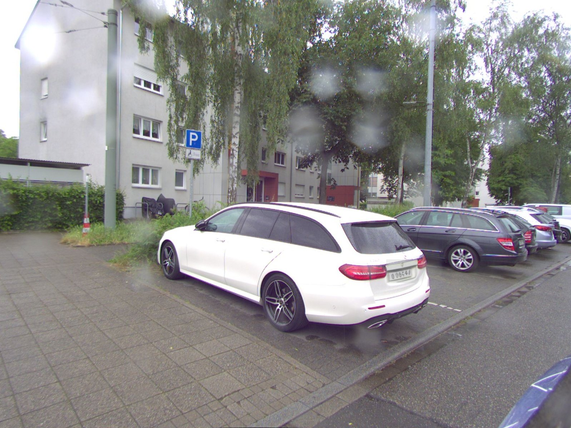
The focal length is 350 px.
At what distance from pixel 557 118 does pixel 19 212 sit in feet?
122

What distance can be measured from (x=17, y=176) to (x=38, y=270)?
7.77 meters

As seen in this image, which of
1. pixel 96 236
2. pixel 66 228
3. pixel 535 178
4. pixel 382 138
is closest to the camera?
pixel 96 236

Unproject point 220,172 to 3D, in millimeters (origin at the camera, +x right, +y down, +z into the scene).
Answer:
(-4045, -2472, 21588)

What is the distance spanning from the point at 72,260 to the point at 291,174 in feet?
90.6

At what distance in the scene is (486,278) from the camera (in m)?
7.94

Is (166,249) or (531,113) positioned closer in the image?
(166,249)

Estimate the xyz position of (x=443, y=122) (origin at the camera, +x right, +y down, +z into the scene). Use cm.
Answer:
(837, -470, 1949)

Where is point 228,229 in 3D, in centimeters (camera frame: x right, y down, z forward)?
(-85, 22, 519)

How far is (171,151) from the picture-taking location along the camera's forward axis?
462 inches

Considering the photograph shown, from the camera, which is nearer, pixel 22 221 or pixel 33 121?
pixel 22 221

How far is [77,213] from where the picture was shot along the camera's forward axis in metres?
12.3

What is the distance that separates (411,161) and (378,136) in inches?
226

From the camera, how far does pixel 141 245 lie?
23.6ft

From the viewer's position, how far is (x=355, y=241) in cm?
396

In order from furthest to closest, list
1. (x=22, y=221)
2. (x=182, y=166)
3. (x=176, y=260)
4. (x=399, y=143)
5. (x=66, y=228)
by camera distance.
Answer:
(x=182, y=166)
(x=399, y=143)
(x=22, y=221)
(x=66, y=228)
(x=176, y=260)

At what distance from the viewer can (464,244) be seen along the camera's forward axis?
8.71m

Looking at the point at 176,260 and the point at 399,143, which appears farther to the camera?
the point at 399,143

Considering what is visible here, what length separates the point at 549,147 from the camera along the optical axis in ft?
97.8

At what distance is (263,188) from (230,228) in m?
20.4

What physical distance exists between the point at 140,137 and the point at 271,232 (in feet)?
55.7

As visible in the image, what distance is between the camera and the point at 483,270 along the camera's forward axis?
8587 mm

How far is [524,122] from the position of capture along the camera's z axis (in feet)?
92.3
